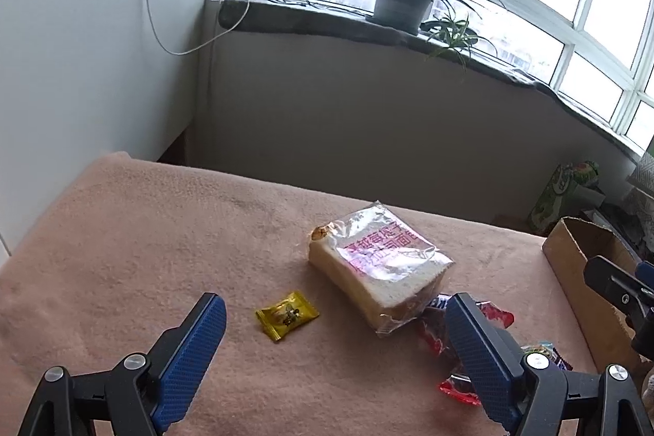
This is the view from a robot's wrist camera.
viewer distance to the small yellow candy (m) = 0.237
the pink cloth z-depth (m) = 0.263
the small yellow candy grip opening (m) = 0.025
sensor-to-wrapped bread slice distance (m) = 0.259
